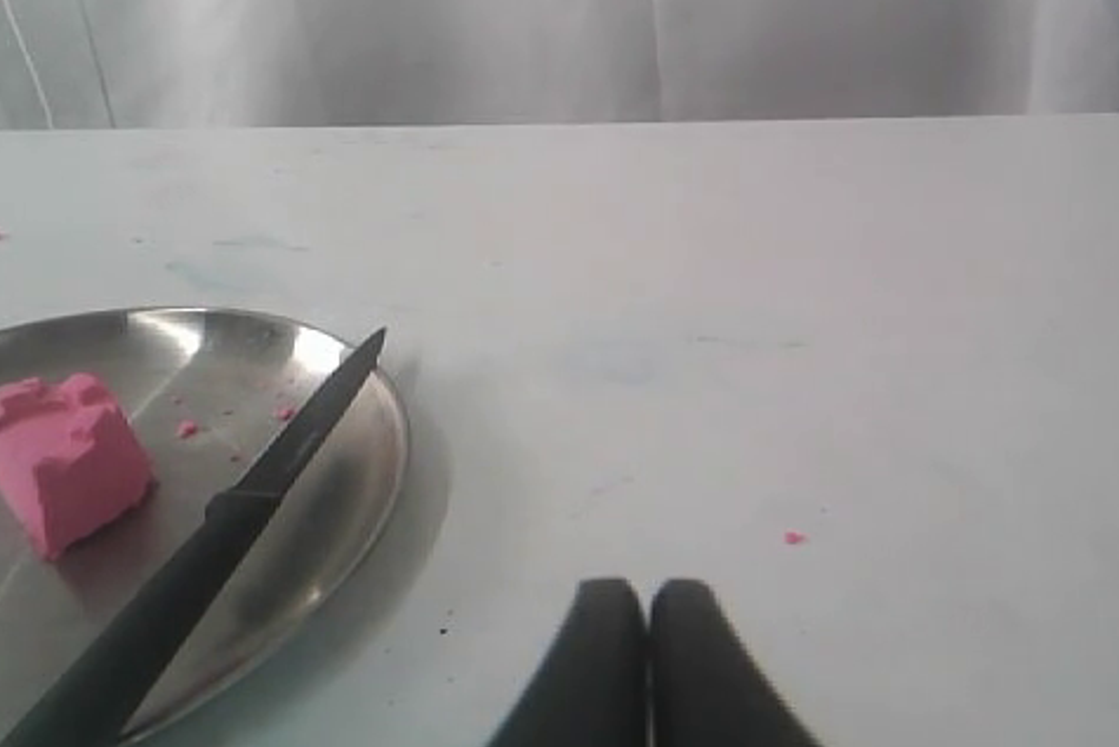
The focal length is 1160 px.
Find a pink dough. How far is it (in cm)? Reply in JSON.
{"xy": [69, 467], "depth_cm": 40.4}
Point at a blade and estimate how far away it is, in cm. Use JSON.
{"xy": [293, 446], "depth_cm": 42.0}
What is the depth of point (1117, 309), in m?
0.51
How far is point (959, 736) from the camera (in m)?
0.32
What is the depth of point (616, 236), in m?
0.60
